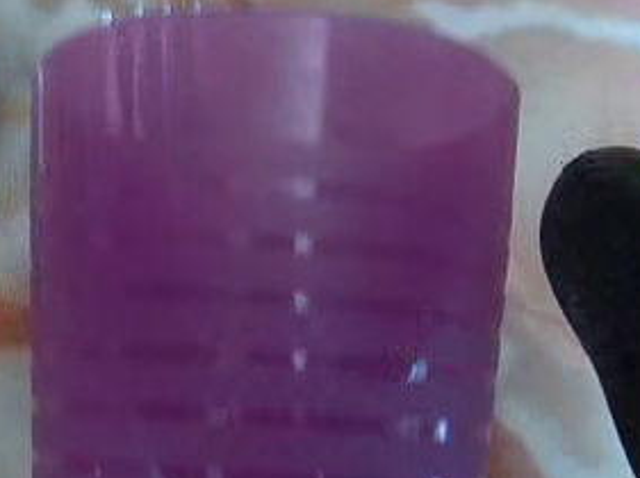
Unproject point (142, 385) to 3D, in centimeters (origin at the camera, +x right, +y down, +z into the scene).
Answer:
(-1.7, 1.4, 8.9)

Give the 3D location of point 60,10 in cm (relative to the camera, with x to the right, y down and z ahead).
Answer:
(-5.7, -5.0, 19.5)

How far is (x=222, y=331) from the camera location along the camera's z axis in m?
0.089

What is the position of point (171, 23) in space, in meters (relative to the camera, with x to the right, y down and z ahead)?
(-0.015, -0.021, 0.090)

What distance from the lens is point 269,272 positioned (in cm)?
9.0

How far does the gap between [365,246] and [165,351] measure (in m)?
0.022

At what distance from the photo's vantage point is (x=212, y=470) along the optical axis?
0.276ft

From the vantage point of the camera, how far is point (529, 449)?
162mm

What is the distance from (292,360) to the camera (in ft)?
0.290

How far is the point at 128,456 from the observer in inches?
3.40

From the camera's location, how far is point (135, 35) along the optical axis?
0.297 ft

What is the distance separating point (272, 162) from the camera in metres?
0.090

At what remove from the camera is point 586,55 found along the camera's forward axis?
0.187 m

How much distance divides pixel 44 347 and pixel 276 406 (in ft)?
0.080
